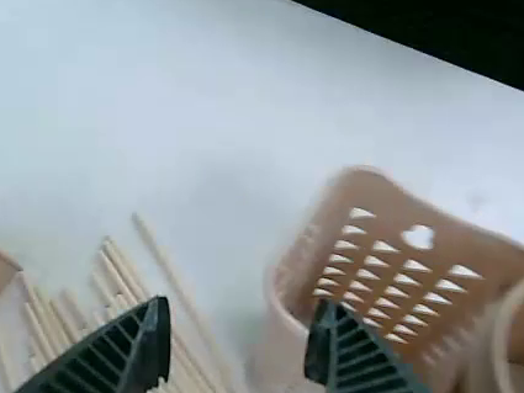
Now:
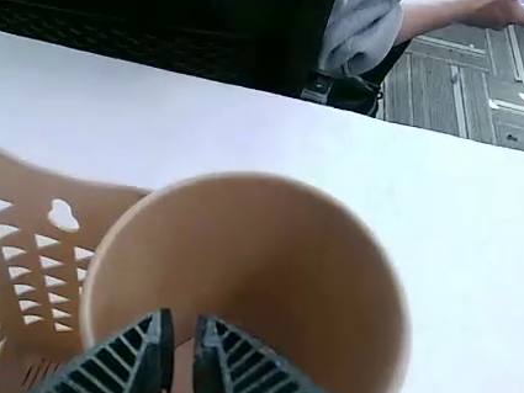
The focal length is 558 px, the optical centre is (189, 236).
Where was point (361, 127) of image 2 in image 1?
out of view
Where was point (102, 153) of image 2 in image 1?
hidden
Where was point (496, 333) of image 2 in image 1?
out of view
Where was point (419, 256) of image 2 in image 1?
out of view
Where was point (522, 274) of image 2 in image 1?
out of view
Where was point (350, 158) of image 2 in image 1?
out of view
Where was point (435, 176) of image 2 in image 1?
out of view
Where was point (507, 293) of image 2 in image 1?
out of view
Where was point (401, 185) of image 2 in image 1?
out of view
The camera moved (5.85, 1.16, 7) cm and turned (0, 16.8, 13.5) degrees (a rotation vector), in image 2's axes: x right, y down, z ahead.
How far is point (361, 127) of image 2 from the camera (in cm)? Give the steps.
Same point in image 1: out of view, so can't triangulate
Estimated depth ≈ 39.4 cm
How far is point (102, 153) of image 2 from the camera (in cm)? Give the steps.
Same point in image 1: hidden, so can't triangulate
Estimated depth ≈ 36.0 cm
